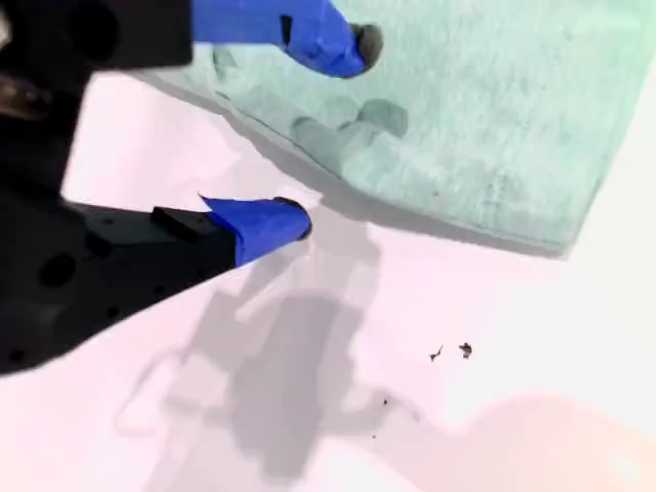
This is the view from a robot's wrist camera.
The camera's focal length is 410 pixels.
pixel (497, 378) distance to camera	7.4 cm
